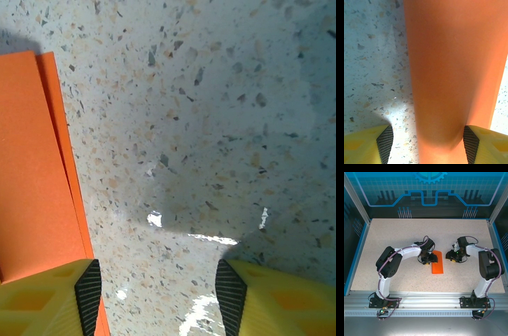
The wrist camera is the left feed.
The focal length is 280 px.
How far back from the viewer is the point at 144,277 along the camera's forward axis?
4.50 inches

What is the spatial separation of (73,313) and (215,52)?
0.076 meters

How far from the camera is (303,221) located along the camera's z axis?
74mm

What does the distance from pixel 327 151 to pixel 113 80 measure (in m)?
0.066

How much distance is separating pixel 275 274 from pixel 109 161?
6.7 centimetres

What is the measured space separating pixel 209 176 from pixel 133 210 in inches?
1.43

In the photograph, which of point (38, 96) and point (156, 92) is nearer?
point (156, 92)

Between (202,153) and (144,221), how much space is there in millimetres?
38

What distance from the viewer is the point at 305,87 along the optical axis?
0.212 feet

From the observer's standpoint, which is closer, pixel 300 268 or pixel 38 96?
pixel 300 268

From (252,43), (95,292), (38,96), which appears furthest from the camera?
(38,96)

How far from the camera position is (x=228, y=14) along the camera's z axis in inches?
2.67

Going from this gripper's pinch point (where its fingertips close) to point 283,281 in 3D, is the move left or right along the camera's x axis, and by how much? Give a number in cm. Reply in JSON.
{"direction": "right", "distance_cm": 3.3}

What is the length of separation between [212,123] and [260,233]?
0.035 m

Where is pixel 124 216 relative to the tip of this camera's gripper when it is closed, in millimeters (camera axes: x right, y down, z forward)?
(-15, -16, 17)

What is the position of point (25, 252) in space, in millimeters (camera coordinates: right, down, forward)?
(-73, 44, 137)

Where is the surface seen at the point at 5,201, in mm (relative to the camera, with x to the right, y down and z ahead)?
(-80, 16, 129)

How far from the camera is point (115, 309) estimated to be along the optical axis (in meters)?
0.134

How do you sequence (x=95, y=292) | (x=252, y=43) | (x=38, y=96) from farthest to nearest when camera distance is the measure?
(x=38, y=96)
(x=95, y=292)
(x=252, y=43)

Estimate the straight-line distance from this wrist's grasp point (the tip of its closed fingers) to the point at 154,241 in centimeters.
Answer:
1.5

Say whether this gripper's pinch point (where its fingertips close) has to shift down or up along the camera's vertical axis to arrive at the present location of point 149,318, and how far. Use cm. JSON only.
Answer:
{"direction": "down", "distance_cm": 3.3}

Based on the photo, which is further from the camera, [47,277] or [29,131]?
[29,131]

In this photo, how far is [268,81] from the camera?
68 millimetres

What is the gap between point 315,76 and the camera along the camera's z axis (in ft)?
0.206

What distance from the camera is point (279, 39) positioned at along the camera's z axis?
0.064 m

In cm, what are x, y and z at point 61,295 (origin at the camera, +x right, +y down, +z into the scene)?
(-2.6, 3.1, 6.4)

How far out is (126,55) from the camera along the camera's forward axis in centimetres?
8.6
